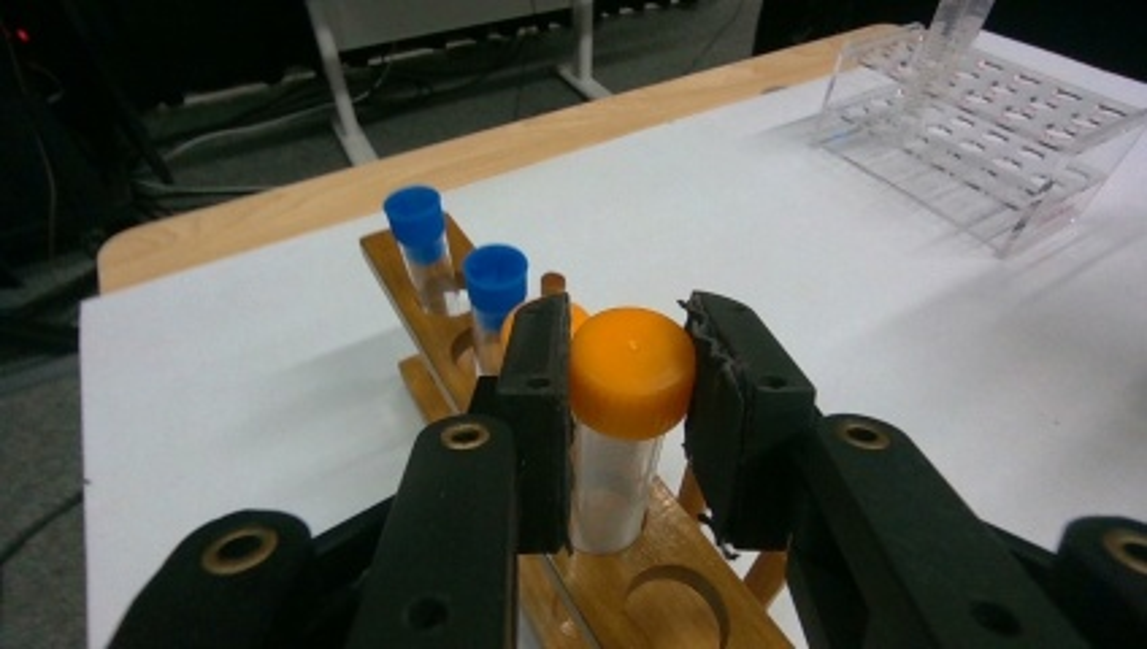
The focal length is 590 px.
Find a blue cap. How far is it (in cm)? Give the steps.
Pixel: (412, 206)
Edge pixels: (408, 187), (423, 261)
Size in pixels = sqrt((423 - 408)^2 + (261 - 187)^2) = 76 px
Physical size: about 2.2 cm
Distance = focal length * physical size / size in pixels = 590 * 2.2 / 76 = 17.1 cm
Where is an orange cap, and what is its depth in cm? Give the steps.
Pixel: (631, 350)
Edge pixels: (633, 309), (633, 439)
Size in pixels = 439 - 309 = 130 px
Physical size: about 2.1 cm
Distance = focal length * physical size / size in pixels = 590 * 2.1 / 130 = 9.5 cm
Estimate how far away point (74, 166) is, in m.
1.152
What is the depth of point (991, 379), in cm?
28.0
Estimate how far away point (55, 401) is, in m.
1.049
